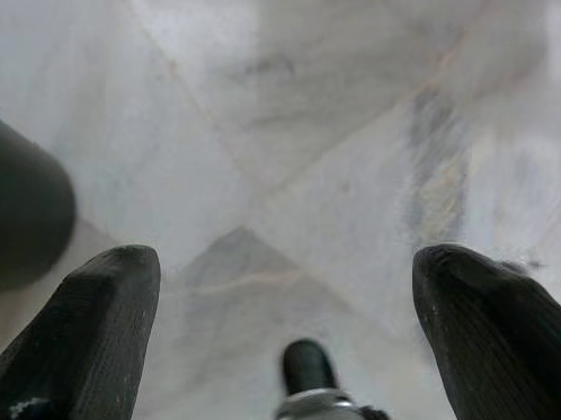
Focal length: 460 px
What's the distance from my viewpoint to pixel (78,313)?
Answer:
6.3 centimeters
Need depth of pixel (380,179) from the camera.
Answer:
67.3 centimeters
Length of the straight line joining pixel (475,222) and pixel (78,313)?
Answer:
67.7 centimeters
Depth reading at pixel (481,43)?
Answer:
70.8 centimeters
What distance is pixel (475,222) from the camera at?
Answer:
66.7 centimeters
